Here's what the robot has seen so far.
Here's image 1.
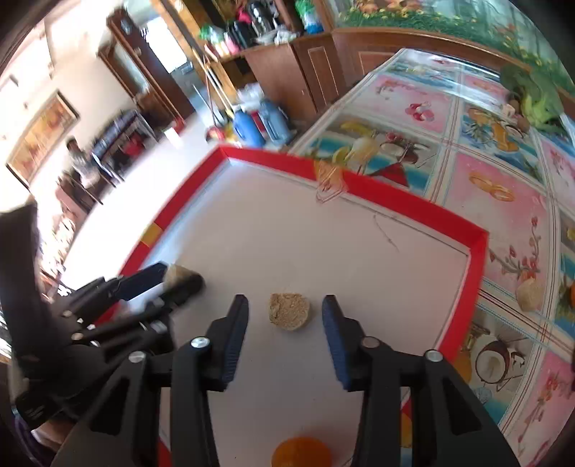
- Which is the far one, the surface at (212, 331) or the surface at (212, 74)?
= surface at (212, 74)
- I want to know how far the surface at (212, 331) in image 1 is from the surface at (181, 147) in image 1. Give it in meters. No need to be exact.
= 2.65
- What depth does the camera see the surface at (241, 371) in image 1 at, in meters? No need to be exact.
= 0.12
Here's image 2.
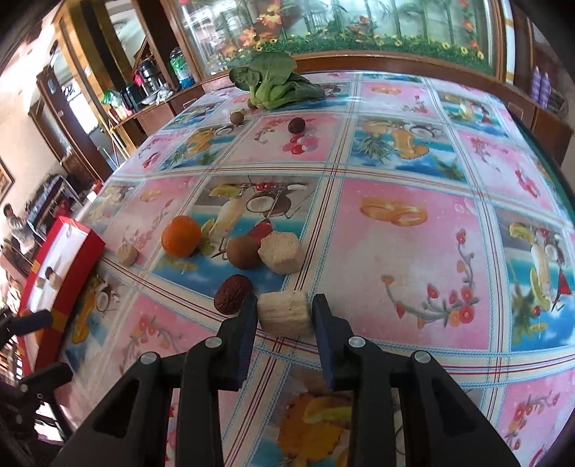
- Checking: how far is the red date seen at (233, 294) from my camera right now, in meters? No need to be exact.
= 0.13
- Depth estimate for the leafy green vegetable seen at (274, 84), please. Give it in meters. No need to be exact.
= 0.27
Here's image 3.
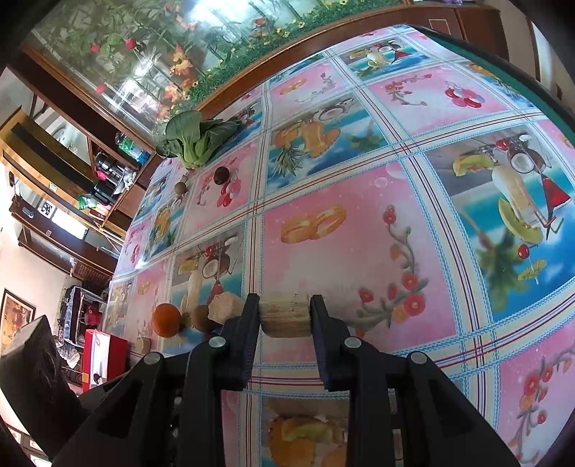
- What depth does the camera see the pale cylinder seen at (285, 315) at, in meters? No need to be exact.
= 0.11
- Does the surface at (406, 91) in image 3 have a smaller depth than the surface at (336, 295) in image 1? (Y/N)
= N
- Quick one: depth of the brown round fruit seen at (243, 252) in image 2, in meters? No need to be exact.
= 0.14
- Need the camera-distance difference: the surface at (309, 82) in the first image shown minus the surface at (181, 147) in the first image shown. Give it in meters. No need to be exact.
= -1.12
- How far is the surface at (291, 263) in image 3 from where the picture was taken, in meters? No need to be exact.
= 0.15
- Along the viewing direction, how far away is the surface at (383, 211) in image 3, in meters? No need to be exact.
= 0.13
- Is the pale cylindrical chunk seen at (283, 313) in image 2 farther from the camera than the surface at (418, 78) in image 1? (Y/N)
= N
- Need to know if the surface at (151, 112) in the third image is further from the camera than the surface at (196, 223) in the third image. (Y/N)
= Y
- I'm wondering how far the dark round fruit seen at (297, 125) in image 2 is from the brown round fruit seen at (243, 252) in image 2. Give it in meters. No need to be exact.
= 0.18
